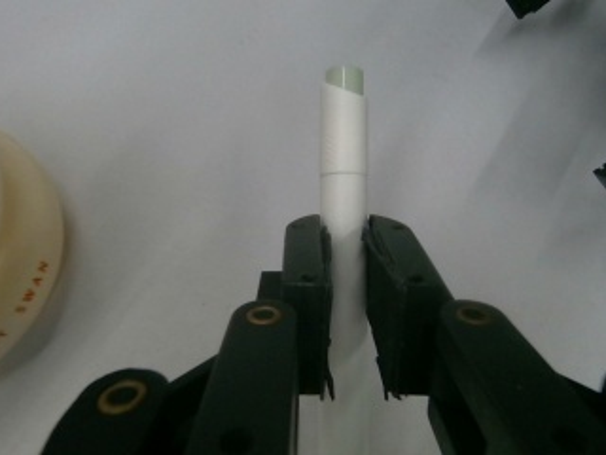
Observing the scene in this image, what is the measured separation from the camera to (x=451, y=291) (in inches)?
5.99

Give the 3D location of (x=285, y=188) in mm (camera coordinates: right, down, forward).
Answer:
(-7, -16, 166)

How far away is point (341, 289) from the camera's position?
0.302 feet

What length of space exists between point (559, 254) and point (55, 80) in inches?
8.87

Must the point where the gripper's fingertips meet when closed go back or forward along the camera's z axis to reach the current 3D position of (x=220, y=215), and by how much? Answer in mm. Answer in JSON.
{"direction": "forward", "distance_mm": 49}

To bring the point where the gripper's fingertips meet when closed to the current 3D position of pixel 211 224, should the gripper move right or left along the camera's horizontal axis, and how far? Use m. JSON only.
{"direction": "left", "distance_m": 0.046}

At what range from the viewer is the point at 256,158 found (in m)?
0.170

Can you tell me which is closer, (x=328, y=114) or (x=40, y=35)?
(x=328, y=114)

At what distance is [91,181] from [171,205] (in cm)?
3.6

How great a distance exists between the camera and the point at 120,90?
181mm

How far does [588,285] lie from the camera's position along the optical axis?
6.02 inches

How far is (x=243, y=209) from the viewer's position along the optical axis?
16.3cm

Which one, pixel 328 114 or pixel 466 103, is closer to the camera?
pixel 328 114

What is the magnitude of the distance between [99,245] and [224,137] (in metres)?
0.066

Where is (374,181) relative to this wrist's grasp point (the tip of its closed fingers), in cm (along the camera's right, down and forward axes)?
(1.9, -2.5, 5.5)

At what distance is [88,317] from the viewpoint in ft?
0.487

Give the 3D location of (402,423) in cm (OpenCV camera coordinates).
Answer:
(3.3, 6.6, 13.7)

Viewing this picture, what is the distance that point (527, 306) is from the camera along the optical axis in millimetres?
150

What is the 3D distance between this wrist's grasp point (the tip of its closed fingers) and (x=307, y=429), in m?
0.057

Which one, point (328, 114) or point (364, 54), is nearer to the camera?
point (328, 114)

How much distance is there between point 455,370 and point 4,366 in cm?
15.3

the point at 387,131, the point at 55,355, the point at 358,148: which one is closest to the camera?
the point at 358,148

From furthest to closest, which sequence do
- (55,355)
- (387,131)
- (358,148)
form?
(387,131) > (55,355) > (358,148)

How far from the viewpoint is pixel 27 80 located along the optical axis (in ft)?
0.600

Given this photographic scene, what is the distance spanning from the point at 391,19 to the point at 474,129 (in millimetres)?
69

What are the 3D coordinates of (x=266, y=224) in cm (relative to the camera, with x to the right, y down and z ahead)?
(-1.4, -0.1, 16.1)
